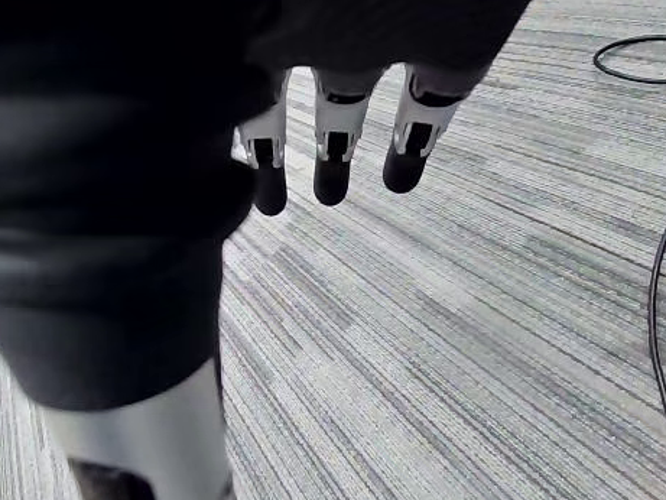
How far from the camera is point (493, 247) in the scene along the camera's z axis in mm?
569

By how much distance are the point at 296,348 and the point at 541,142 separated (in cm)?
45.3

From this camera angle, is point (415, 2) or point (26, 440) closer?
point (415, 2)

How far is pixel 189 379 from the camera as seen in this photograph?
0.212 ft

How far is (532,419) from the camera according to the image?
443mm

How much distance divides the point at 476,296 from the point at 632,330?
0.158m

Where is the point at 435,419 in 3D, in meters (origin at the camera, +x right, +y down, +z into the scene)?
(0.113, 0.189, 0.489)

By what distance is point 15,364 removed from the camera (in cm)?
5.6

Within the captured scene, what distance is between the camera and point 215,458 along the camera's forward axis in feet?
0.241

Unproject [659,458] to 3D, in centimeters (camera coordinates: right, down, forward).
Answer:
(27.8, 17.8, 38.0)

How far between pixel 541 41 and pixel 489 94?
11.8 cm

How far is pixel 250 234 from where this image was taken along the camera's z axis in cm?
86.8

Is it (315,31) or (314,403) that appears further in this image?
(314,403)

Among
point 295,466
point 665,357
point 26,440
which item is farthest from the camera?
point 26,440

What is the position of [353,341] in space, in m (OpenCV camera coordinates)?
(0.026, 0.128, 0.604)

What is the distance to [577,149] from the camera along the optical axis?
0.581m

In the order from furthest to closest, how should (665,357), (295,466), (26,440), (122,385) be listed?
(26,440) > (295,466) > (665,357) > (122,385)

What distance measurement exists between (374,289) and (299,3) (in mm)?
582

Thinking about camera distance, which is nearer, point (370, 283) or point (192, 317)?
point (192, 317)

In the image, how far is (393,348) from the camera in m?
0.564

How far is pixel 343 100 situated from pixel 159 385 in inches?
4.42

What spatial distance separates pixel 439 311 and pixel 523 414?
152 mm

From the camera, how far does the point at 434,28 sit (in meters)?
0.076
